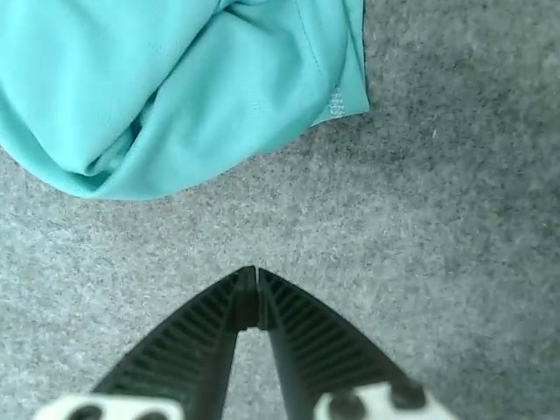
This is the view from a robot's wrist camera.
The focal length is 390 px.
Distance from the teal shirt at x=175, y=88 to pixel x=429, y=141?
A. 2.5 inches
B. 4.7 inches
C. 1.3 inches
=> B
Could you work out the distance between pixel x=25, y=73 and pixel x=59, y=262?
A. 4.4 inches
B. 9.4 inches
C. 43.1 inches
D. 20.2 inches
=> A
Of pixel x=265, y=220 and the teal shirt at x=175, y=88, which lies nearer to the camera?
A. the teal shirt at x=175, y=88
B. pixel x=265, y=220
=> A
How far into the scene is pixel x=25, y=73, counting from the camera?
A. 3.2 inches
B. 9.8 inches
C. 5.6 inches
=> C
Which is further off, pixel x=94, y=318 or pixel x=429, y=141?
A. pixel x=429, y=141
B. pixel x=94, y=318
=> B
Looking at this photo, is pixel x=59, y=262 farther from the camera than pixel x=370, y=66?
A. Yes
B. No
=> A
